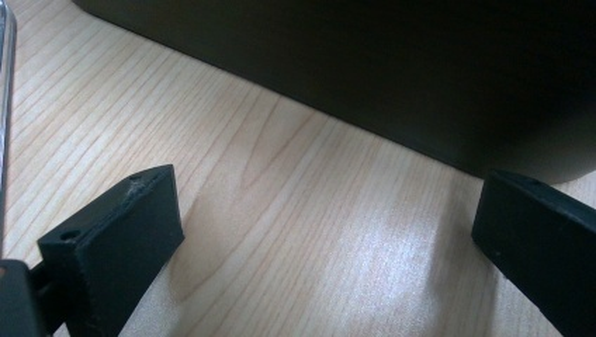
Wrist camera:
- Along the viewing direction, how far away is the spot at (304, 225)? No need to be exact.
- Depth: 0.10 metres.
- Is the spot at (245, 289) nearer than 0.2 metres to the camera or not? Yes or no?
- yes
